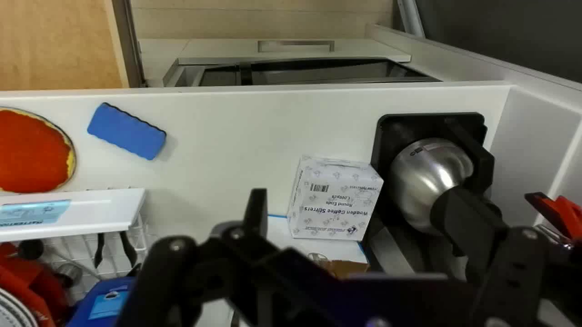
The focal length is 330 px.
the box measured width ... 15.8 cm
